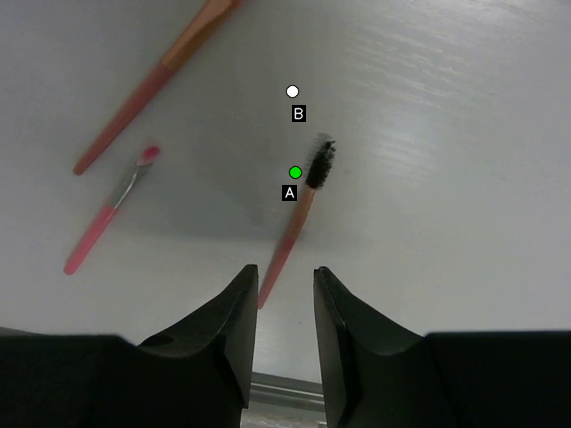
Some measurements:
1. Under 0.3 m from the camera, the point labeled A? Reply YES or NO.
YES
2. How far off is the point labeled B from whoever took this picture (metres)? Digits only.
0.117
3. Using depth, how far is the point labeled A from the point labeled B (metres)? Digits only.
0.033
